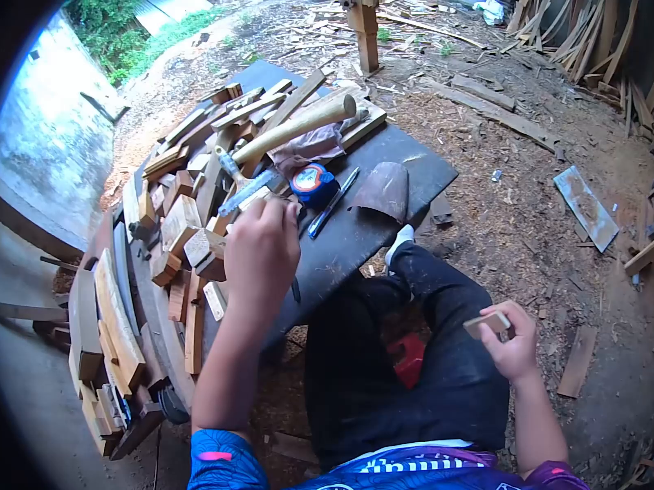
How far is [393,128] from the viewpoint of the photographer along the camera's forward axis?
1.356 ft

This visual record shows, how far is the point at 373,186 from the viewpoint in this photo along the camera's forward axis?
1.148 feet

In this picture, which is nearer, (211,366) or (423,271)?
(211,366)

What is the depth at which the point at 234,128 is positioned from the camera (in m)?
0.462

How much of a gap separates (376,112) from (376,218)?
211 millimetres

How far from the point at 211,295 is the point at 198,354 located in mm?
105

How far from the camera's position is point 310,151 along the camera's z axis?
390 mm

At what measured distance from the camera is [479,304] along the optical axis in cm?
47.7

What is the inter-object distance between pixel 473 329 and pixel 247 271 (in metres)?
0.335

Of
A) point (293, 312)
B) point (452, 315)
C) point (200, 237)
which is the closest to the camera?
point (200, 237)

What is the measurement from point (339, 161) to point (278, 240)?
0.732 feet

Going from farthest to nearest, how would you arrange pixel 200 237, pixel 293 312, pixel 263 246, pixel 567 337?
pixel 567 337 > pixel 293 312 > pixel 200 237 > pixel 263 246

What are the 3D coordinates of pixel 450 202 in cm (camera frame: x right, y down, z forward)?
(58.9, -21.2, 110.3)

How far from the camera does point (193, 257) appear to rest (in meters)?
0.277

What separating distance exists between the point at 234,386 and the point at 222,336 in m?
0.063

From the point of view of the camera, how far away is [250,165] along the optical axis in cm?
43.0

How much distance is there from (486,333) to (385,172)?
0.921 ft

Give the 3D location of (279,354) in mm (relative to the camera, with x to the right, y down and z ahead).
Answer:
(-213, 459, 987)

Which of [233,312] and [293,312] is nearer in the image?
[233,312]

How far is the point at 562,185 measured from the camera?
97.2cm

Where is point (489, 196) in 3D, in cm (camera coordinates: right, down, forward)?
(83.5, -26.1, 109.0)

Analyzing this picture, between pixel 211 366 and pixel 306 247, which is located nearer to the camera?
pixel 211 366

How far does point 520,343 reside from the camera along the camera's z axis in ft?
0.822
